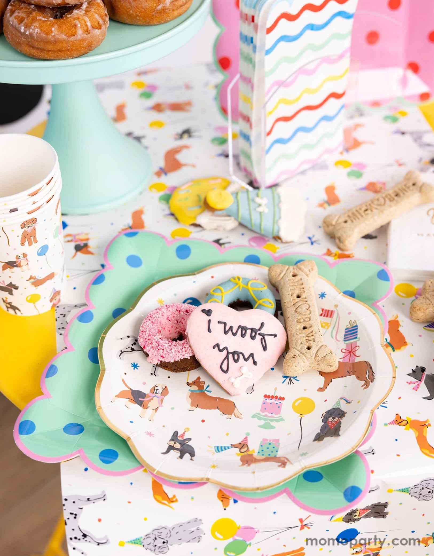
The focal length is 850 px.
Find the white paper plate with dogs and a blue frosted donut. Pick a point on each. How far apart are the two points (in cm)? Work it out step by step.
White paper plate with dogs: pixel (251, 416), depth ≈ 60.9 cm
Blue frosted donut: pixel (244, 293), depth ≈ 66.0 cm
Difference across the image ≈ 8.8 cm
Depth difference = 66.0 - 60.9 = 5.1 cm
Distance = √(difference across the image² + depth difference²) = √(8.8² + 5.1²) = 10.2 cm
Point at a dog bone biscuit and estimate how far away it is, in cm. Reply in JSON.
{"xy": [301, 318], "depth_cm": 63.5}
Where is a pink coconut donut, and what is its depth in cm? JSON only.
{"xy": [168, 338], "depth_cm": 64.0}
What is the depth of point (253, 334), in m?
0.618
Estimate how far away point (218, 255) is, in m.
0.706
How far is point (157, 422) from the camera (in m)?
0.604
